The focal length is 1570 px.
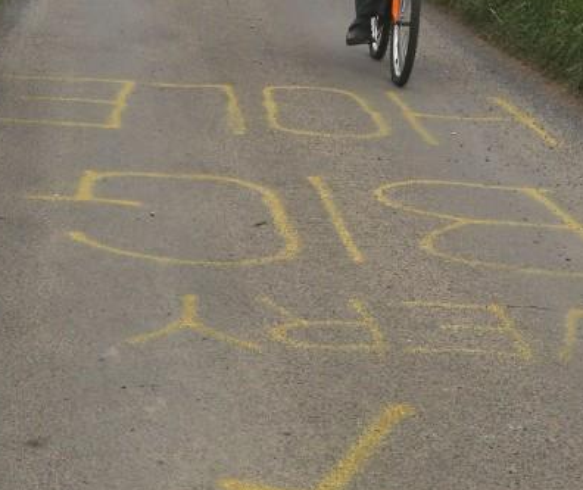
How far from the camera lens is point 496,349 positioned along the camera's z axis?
20.6 feet

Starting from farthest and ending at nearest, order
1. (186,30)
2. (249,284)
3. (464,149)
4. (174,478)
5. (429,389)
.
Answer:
(186,30) → (464,149) → (249,284) → (429,389) → (174,478)

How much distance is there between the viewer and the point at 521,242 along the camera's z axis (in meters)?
7.77

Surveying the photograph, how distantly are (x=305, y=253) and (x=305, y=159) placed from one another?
6.14 feet

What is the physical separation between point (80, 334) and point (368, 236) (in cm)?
196

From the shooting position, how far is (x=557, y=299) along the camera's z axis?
273 inches

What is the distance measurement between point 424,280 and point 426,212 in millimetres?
1154

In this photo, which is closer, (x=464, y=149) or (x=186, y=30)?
(x=464, y=149)

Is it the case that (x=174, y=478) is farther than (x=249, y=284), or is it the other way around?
(x=249, y=284)

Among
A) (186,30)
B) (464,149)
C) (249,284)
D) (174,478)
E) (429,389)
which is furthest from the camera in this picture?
(186,30)

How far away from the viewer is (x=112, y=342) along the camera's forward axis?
6.13 meters

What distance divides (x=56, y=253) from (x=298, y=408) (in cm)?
208

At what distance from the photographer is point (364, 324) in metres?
6.46

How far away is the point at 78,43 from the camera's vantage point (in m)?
12.5

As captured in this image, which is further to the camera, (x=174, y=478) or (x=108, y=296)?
(x=108, y=296)

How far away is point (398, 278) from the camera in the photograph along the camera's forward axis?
7067 mm

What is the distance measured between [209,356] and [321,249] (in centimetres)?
156

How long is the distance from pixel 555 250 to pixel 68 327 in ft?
8.53

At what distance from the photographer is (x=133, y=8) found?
47.7 feet

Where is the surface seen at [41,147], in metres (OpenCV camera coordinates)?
(-1.45, -0.57, 9.14)

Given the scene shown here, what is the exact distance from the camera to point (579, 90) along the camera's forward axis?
11751 mm

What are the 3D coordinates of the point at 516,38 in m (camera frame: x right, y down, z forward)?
(1.88, -1.72, 13.37)

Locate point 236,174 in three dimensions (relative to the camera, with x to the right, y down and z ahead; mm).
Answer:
(-308, -391, 8750)
